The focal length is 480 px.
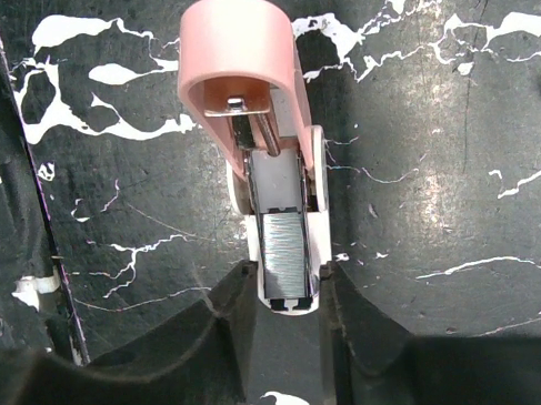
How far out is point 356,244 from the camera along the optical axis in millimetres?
165

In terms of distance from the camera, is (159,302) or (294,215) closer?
(294,215)

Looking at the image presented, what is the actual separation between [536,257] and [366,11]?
0.10m

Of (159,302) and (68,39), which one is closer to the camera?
(68,39)

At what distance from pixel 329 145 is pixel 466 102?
0.04 m

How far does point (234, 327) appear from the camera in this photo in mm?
106

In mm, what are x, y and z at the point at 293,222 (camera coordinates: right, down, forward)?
(7, 6, 147)

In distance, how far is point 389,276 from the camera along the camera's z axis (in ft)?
0.55

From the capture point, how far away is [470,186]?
15.3 cm

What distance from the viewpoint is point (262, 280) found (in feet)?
0.51

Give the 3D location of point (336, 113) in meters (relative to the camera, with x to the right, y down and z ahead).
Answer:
(0.021, -0.028, 0.152)

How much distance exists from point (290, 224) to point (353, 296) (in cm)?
4.3

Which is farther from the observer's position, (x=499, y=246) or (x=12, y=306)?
(x=12, y=306)

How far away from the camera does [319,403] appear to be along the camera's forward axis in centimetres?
18.8

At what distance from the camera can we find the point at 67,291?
0.19 meters

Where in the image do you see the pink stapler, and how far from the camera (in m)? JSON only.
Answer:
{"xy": [240, 59], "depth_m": 0.084}

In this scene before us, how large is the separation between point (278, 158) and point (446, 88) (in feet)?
0.19

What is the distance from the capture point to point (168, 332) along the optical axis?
0.09 metres
